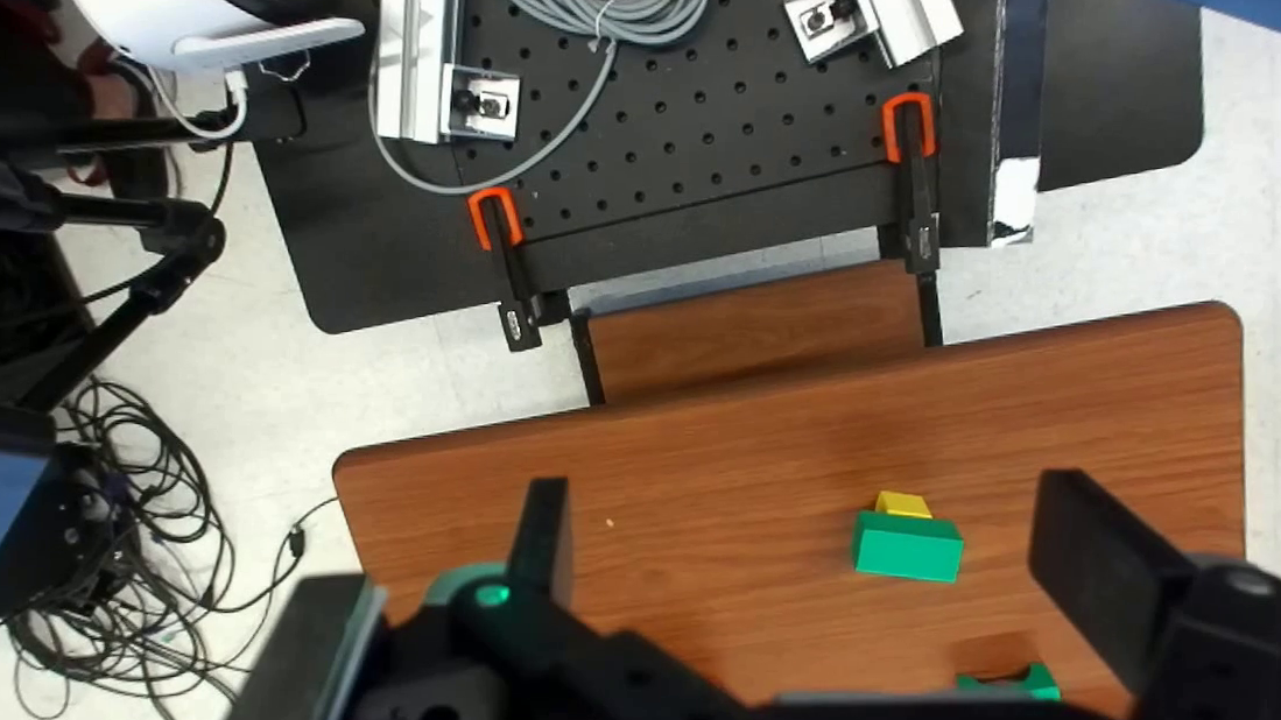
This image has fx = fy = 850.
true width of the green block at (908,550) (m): 0.036
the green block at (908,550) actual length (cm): 6.4
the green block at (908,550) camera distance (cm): 52.0
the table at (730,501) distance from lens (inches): 23.1
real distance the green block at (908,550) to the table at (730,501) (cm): 12.5
